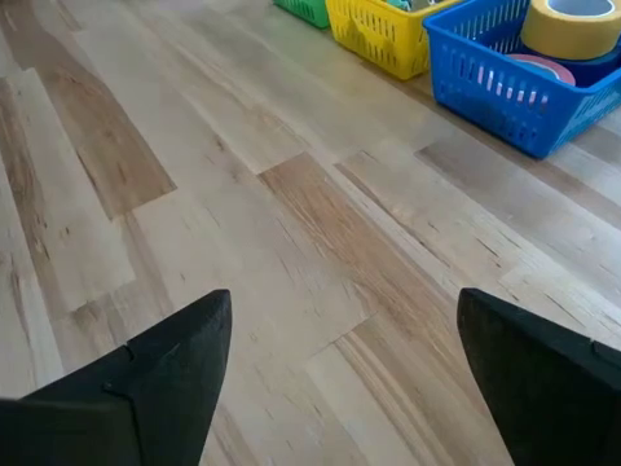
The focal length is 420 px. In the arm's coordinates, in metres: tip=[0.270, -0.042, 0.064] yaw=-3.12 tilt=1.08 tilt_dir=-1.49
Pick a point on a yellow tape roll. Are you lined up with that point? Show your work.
Yellow tape roll: at (575, 23)
Going straight down, the gripper lands at: (358, 407)
Offset right in the image ≈ 0.153 m
Offset up in the image ≈ 0.216 m
Image right, in the arm's axes = (cos(yaw), sin(yaw)) = (cos(-3.12), sin(-3.12)) = (-1.000, -0.022)
Image up, in the arm's axes = (-sin(yaw), cos(yaw)) = (0.022, -1.000)
Move = offset right × image right + offset up × image up = 0.153 × (-1.000, -0.022) + 0.216 × (0.022, -1.000) = (-0.148, -0.219) m
Goal = tip + move = (0.270, -0.042) + (-0.148, -0.219) = (0.122, -0.261) m
Length of the move = √((-0.148)² + (-0.219)²) = 0.264 m
Lined up (within 0.02 m)? 0.264 ≥ 0.02, so no
